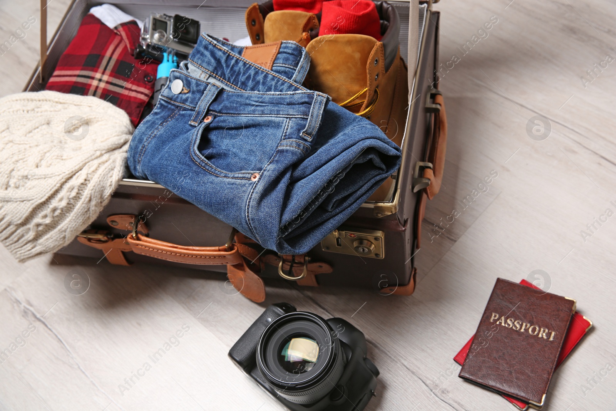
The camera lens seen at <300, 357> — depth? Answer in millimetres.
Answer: Roughly 715 millimetres.
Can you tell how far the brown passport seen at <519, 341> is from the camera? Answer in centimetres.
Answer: The camera is 76.5 centimetres from the brown passport seen at <519, 341>.
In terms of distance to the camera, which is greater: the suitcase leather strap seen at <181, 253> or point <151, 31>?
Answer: Point <151, 31>, I'd say.
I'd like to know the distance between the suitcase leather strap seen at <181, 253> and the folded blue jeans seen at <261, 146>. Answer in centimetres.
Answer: 16.2 centimetres or so.
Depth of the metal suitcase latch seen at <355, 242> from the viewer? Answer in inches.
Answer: Maybe 28.3 inches.
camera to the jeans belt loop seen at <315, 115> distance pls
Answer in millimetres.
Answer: Around 676 millimetres.
